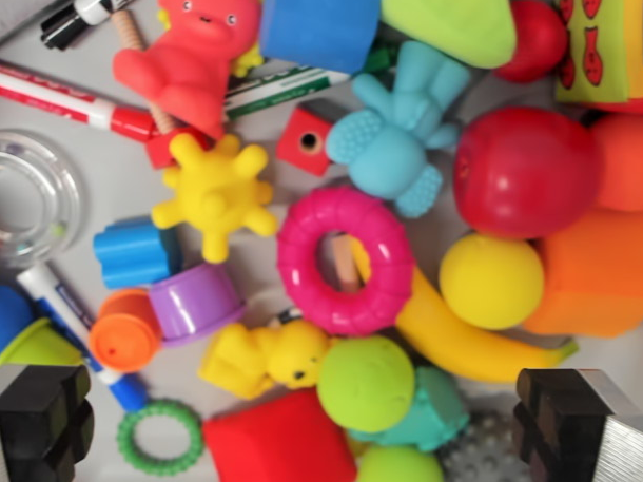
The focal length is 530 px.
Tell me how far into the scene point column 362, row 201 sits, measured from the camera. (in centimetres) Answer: The camera is 31.0 centimetres from point column 362, row 201.
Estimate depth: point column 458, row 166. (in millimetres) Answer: 323 millimetres or so.
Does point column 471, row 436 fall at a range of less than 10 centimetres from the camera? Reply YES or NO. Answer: NO.
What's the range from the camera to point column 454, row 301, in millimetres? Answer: 331 millimetres.
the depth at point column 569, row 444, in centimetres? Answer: It's about 10.1 centimetres away.
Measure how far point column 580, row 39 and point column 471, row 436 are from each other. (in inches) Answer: Around 10.1 inches.
